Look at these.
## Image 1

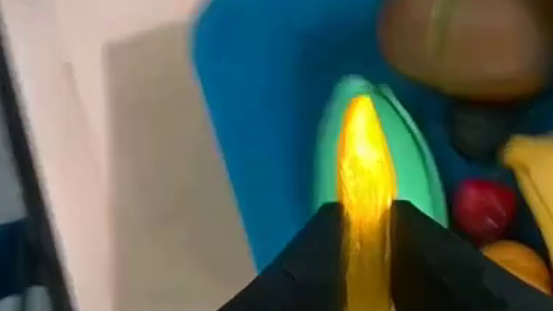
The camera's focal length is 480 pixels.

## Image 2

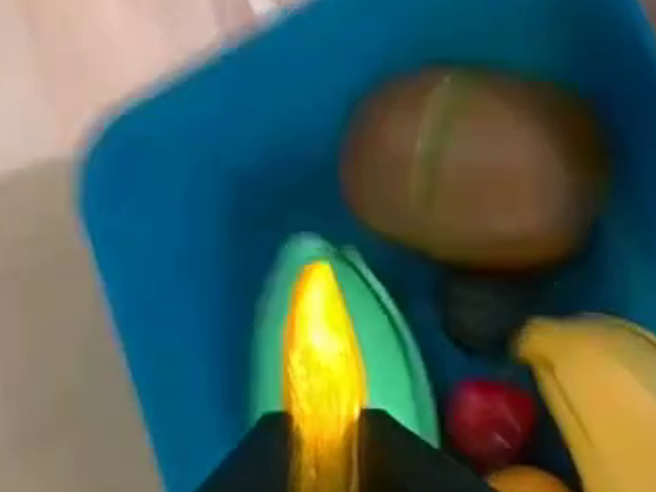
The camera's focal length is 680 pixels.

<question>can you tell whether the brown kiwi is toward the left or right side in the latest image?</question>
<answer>Right.</answer>
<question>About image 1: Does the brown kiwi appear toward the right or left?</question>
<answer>Right.</answer>
